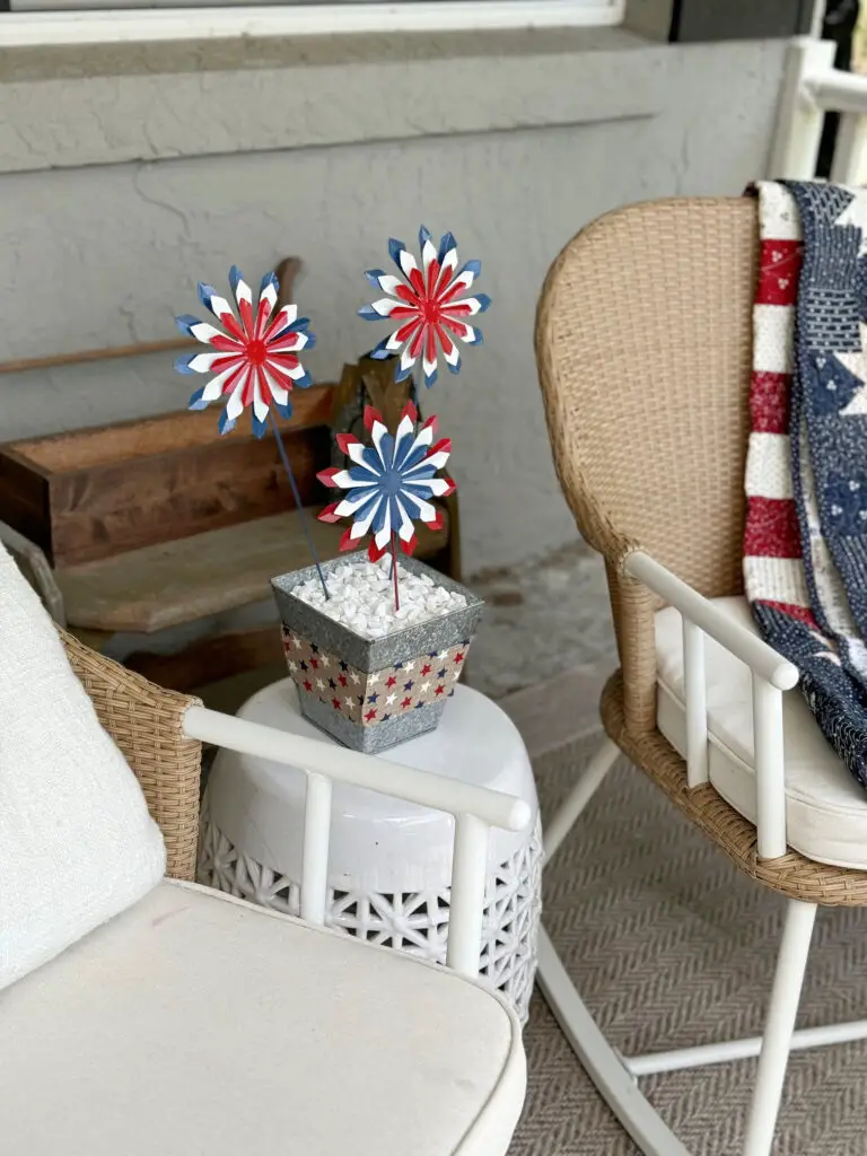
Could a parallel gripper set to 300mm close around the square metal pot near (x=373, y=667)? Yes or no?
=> Yes.
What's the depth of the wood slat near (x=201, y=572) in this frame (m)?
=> 2.182m.
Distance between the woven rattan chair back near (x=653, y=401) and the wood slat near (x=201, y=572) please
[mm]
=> 487mm.
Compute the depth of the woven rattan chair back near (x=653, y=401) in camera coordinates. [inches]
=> 85.2in.
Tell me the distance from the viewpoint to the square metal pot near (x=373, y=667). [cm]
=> 184.7cm.
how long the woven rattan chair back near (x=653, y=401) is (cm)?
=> 52.9cm.
